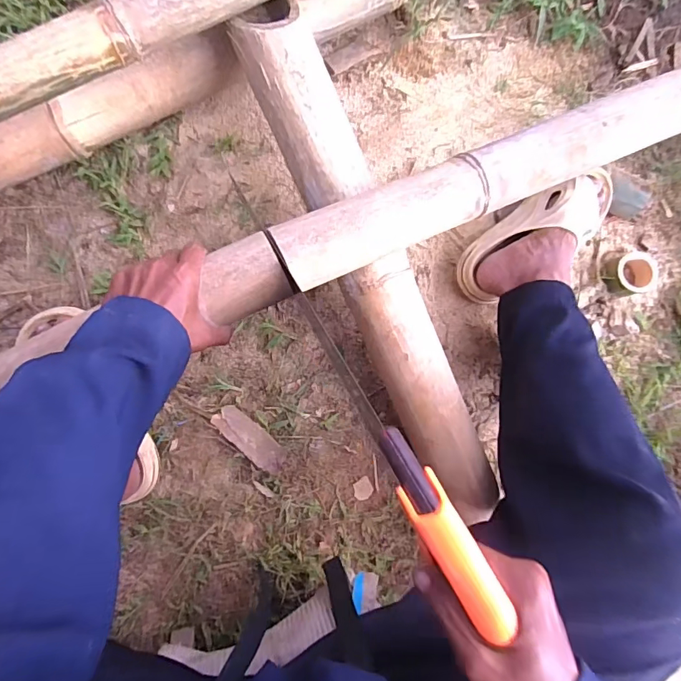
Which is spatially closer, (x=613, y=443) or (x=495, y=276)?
(x=613, y=443)

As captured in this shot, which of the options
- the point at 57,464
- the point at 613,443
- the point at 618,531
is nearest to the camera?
the point at 57,464

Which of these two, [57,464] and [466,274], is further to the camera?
[466,274]

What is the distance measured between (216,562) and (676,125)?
31.56 inches

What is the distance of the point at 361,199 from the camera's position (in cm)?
47.4

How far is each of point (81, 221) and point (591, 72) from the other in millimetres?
837

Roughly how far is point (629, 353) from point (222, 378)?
632 mm

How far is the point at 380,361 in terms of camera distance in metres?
0.592

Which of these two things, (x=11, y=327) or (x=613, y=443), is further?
(x=11, y=327)

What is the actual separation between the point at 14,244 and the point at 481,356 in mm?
672

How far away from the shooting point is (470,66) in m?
0.724

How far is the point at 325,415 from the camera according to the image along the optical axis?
2.174 ft

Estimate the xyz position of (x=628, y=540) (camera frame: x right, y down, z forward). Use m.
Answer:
(0.260, 0.181, 0.415)

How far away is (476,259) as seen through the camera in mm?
644

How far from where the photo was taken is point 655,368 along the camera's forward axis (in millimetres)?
731

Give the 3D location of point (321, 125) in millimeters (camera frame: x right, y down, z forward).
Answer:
(-22, -245, 523)

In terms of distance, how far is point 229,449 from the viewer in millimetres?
647

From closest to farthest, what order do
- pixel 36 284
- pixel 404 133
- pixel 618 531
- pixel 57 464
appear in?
pixel 57 464, pixel 618 531, pixel 36 284, pixel 404 133

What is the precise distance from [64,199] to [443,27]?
620mm

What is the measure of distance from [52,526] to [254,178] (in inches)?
20.34

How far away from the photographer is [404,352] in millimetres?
567

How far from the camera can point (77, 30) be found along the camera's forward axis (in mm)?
445

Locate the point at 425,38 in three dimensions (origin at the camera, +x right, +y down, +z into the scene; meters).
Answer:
(0.129, -0.462, 0.703)
